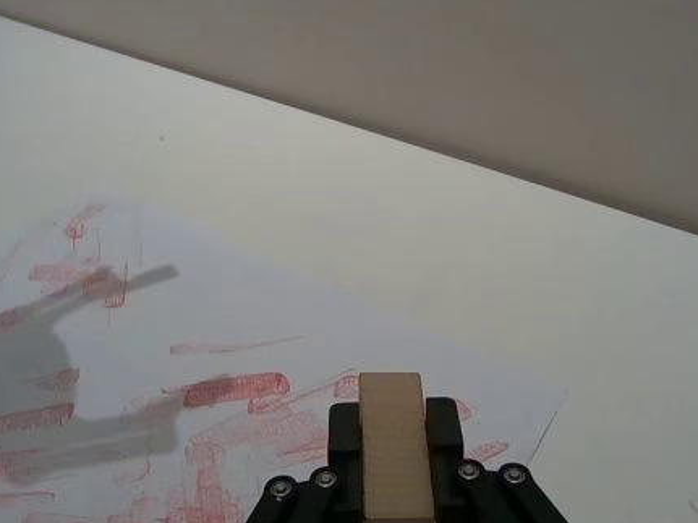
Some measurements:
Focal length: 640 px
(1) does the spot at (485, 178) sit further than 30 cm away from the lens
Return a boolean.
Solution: true
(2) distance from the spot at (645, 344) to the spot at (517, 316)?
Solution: approximately 5.7 cm
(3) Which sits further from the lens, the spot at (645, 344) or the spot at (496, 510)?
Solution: the spot at (645, 344)
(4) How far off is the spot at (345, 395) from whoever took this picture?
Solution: approximately 26.1 cm
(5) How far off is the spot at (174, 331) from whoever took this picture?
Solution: approximately 29.3 cm
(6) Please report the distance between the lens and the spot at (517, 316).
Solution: approximately 29.4 cm
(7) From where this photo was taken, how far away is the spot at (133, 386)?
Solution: approximately 26.7 cm
